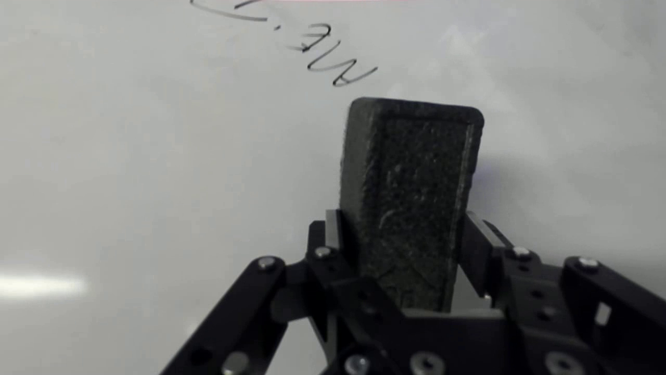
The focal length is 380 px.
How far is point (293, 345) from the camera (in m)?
0.191
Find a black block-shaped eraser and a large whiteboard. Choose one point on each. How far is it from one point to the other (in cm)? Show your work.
Black block-shaped eraser: at (417, 172), depth ≈ 14.3 cm
Large whiteboard: at (156, 157), depth ≈ 18.9 cm
Gap in the image plane ≈ 12.1 cm
Depth gap = 18.9 - 14.3 = 4.6 cm
Straight-line distance = √(gap in the image plane² + depth gap²) = √(12.1² + 4.6²) = 12.9 cm
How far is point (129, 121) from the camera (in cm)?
19.0
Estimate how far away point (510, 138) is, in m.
0.278
